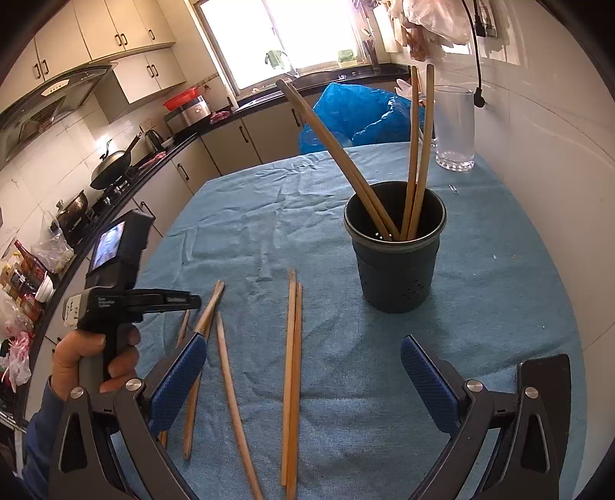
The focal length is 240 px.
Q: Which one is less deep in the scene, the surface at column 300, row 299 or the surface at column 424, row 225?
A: The surface at column 424, row 225, it seems.
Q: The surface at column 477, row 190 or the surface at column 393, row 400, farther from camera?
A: The surface at column 477, row 190 is further away.
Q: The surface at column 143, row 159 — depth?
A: The surface at column 143, row 159 sits about 1407 mm away.
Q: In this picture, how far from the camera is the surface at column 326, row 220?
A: 337 mm.
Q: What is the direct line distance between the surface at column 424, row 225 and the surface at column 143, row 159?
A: Looks like 1995 mm.
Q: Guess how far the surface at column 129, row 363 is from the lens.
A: Somewhere near 160 mm.
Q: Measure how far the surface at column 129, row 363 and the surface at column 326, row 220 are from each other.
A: Around 305 mm, point to point.
